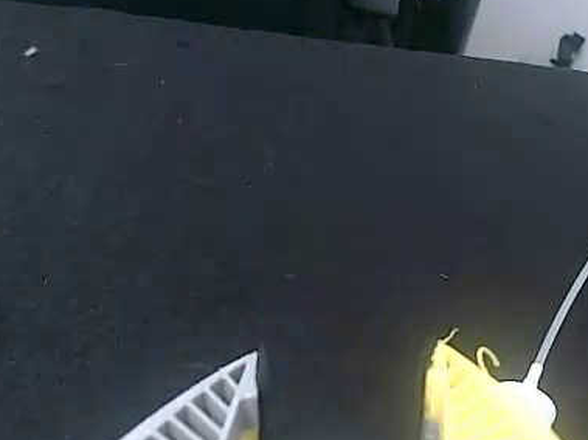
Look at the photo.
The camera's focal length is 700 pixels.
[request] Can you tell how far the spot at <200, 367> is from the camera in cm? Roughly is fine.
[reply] approximately 28 centimeters
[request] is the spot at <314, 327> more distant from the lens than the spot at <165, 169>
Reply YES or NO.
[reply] NO
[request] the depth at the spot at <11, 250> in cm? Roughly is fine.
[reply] approximately 32 centimeters
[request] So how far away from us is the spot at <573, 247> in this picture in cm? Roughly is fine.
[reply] approximately 35 centimeters
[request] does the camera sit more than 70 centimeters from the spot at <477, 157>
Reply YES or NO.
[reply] NO
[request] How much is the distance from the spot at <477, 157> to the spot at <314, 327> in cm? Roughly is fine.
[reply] approximately 17 centimeters
